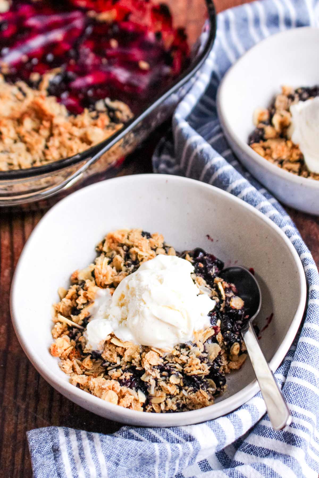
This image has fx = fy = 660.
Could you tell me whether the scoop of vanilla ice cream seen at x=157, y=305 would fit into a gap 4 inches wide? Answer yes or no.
yes
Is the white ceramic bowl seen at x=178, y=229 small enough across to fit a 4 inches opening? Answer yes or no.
no
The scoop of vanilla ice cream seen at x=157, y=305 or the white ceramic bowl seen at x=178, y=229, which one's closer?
scoop of vanilla ice cream
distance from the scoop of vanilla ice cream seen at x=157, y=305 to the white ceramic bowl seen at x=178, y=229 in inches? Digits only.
3.2
